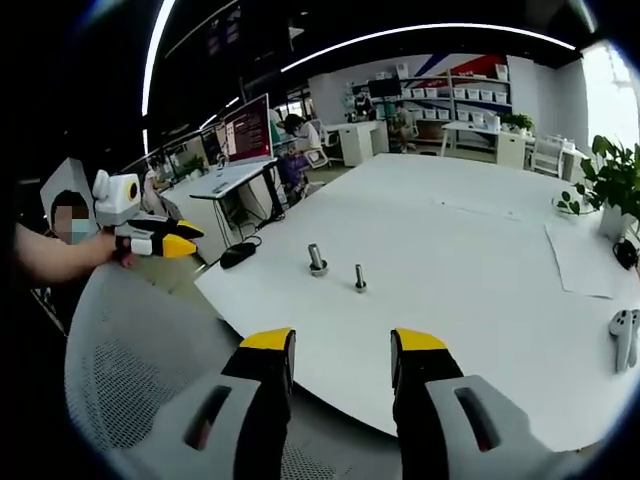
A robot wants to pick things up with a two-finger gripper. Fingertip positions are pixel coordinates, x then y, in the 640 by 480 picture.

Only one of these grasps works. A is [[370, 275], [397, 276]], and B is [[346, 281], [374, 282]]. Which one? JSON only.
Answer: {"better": "B", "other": "misses"}

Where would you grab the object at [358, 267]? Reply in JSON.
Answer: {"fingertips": [[350, 281], [370, 282]]}

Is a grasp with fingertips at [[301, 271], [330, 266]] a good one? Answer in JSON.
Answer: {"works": false, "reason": "misses"}

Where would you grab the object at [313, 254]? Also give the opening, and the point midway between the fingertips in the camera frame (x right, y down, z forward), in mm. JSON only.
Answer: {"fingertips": [[302, 260], [330, 256]], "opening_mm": 56, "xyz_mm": [-31, 45, 409]}

